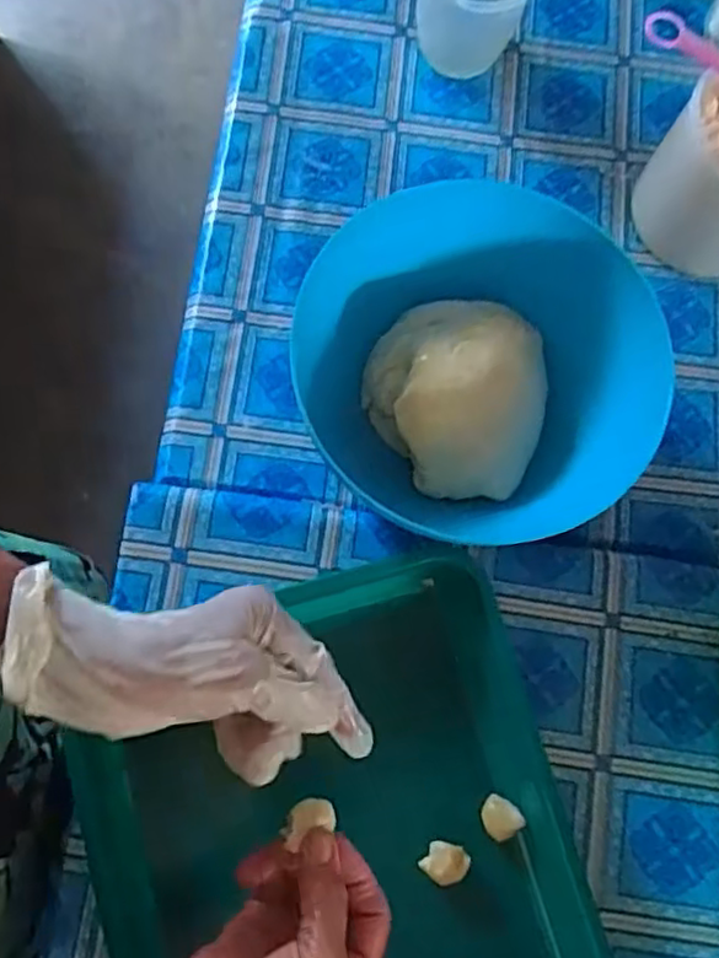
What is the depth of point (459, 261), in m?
0.493
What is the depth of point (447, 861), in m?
0.475
